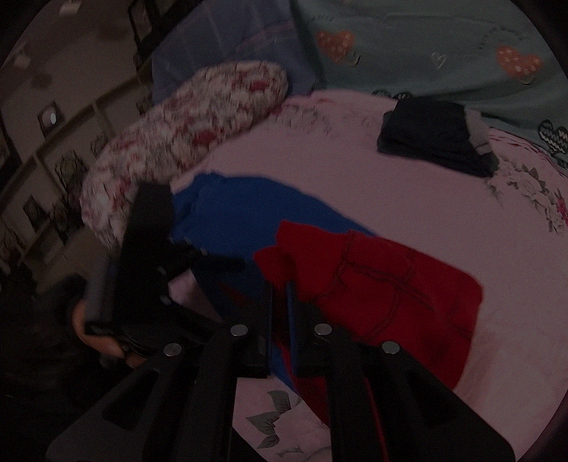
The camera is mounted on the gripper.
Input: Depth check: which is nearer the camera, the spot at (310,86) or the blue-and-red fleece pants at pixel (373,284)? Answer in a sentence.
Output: I'd say the blue-and-red fleece pants at pixel (373,284).
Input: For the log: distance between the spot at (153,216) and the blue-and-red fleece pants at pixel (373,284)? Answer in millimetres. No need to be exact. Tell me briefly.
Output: Roughly 146 mm in a straight line.
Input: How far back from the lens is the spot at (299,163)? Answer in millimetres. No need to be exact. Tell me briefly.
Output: Somewhere near 428 mm.
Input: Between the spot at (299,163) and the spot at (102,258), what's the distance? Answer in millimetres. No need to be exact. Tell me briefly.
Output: Best guess: 380 mm.
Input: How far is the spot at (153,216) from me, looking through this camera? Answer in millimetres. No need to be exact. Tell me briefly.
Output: 105 mm, roughly.
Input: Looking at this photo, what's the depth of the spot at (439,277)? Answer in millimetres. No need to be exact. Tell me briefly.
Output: Estimated at 162 mm.
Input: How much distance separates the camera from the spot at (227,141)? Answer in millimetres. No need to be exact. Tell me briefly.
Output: Somewhere near 616 mm.
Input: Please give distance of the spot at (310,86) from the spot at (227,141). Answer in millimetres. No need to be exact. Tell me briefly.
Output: Approximately 359 mm.
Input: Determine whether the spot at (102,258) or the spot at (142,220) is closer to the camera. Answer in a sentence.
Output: It's the spot at (142,220).
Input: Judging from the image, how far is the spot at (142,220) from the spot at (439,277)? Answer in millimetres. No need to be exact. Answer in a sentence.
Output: It comes to 235 mm.
